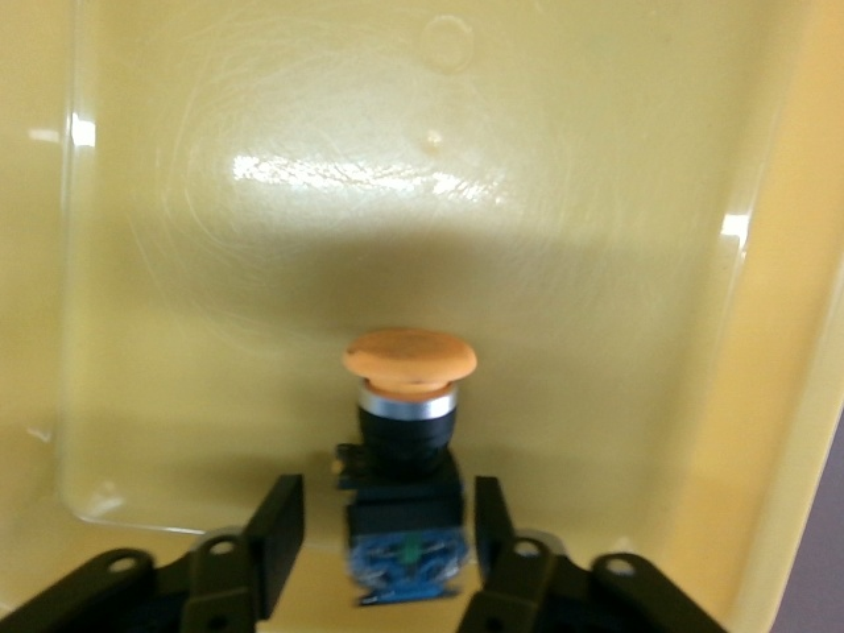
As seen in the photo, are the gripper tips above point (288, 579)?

Yes.

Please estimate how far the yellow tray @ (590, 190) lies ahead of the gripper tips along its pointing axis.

The approach-axis offset between the TCP and the yellow tray @ (590, 190) is 11 millimetres.

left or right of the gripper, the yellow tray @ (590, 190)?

Horizontally, the yellow tray @ (590, 190) is offset from the gripper to the right.

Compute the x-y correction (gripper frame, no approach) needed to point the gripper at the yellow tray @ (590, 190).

The sideways and vertical offset from the gripper's axis to the yellow tray @ (590, 190) is 64 millimetres right and 100 millimetres up.

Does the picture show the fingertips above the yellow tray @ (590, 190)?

No.

